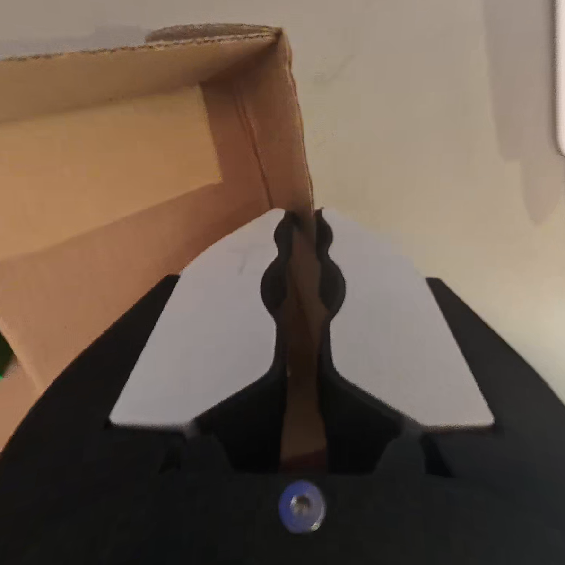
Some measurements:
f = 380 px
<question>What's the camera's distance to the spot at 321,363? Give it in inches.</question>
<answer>3.0 inches.</answer>
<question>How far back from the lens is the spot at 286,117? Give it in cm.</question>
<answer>11.3 centimeters.</answer>
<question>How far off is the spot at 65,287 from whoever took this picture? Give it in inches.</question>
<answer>4.9 inches.</answer>
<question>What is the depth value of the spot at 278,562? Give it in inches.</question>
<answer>1.9 inches.</answer>
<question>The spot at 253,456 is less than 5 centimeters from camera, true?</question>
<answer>Nope.</answer>
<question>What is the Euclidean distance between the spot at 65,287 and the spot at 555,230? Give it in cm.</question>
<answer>34.0 centimeters.</answer>
